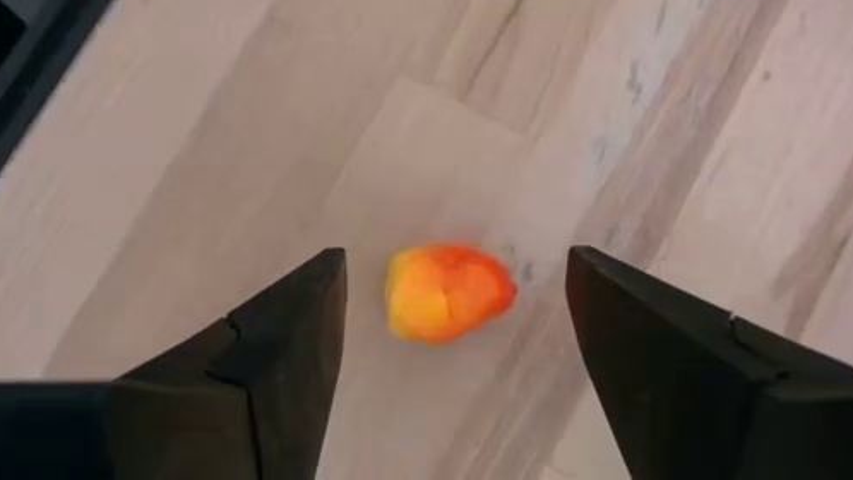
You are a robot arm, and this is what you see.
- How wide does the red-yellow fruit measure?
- About 1.0 inches across.
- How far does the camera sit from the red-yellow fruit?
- Approximately 5.5 inches.
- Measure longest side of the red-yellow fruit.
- It's 1.4 inches long.
